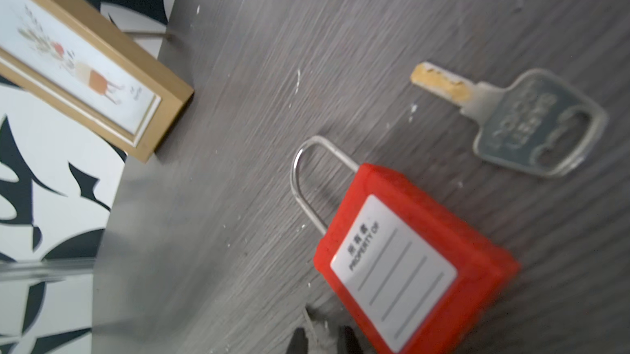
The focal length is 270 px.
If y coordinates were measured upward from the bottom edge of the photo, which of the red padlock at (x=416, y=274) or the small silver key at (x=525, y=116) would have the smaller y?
The red padlock

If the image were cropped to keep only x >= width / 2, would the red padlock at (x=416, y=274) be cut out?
No

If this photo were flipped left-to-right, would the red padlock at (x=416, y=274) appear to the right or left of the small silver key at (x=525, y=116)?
Right

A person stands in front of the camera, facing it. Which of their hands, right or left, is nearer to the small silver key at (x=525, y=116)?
Left

